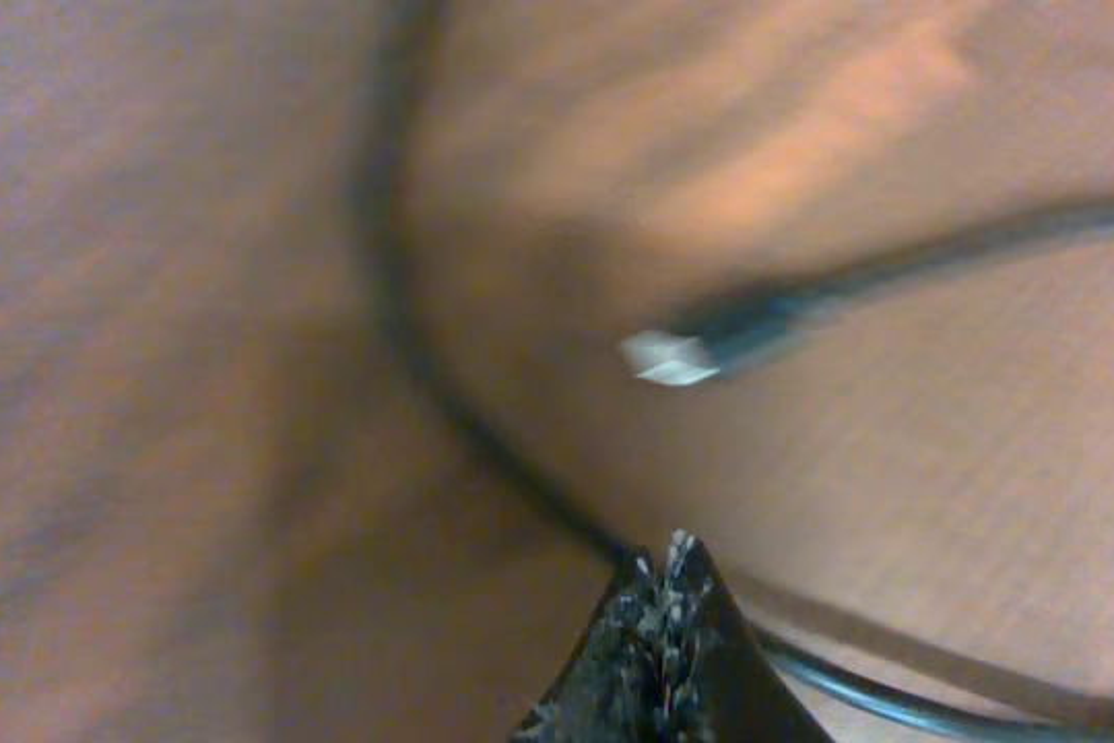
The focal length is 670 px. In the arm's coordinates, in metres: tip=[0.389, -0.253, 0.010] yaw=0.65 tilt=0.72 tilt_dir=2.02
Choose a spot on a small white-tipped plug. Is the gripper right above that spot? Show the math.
Small white-tipped plug: pixel (671, 356)
Going straight down, the gripper lands at: (646, 614)
Gap right in the picture ≈ 0.007 m
Gap up in the picture ≈ 0.044 m
Picture right, in the arm's axes = (cos(yaw), sin(yaw)) = (cos(0.65), sin(0.65)) = (0.796, 0.605)
Picture up, in the arm's axes = (-sin(yaw), cos(yaw)) = (-0.605, 0.796)
Move = gap right · picture right + gap up · picture up = 0.007 · (0.796, 0.605) + 0.044 · (-0.605, 0.796) = (-0.021, 0.039) m
New position = tip + move = (0.389, -0.253) + (-0.021, 0.039) = (0.368, -0.214) m
Length of the move = √((-0.021)² + 0.039²) = 0.044 m
Lined up (within 0.02 m)? 0.044 ≥ 0.02, so no
